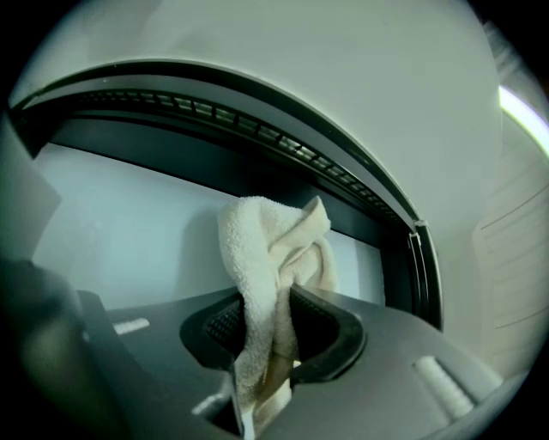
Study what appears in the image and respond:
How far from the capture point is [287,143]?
0.273 ft

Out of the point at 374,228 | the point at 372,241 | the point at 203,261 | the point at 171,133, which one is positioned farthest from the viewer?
the point at 372,241

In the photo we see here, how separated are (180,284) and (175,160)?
109 millimetres

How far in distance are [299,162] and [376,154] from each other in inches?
6.57

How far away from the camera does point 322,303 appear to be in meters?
0.063

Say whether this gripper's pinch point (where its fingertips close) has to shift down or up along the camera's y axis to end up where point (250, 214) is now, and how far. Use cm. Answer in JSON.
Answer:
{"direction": "up", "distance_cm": 5.6}

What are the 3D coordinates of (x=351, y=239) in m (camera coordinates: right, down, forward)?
(0.134, 0.037, 0.209)

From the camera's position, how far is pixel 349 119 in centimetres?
13.1

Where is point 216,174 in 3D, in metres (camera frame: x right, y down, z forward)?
(-0.055, -0.042, 0.111)

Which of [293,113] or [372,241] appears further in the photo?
[372,241]

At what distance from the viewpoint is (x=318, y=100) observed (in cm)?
11.7

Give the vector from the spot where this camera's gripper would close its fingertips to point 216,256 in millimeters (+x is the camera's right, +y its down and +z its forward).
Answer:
(-47, -18, 4)

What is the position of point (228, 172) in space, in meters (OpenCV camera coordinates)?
(-0.042, -0.042, 0.109)

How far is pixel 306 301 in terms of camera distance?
0.073m

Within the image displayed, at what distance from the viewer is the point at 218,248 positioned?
4.50 inches

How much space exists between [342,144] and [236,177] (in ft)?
0.406

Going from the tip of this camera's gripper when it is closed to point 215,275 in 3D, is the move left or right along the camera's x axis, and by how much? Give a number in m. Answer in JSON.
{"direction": "left", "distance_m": 0.046}

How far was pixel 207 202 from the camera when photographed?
0.128 metres

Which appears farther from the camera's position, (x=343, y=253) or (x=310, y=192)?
(x=343, y=253)

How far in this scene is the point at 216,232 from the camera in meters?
0.120

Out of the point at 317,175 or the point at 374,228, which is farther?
the point at 374,228

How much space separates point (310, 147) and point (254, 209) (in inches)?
2.42

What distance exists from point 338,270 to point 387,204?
0.354 ft

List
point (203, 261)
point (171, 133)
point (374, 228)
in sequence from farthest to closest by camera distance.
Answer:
point (374, 228) → point (203, 261) → point (171, 133)

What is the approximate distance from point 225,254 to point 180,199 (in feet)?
0.270

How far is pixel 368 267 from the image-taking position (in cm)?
20.1

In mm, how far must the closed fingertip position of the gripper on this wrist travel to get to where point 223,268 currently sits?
41
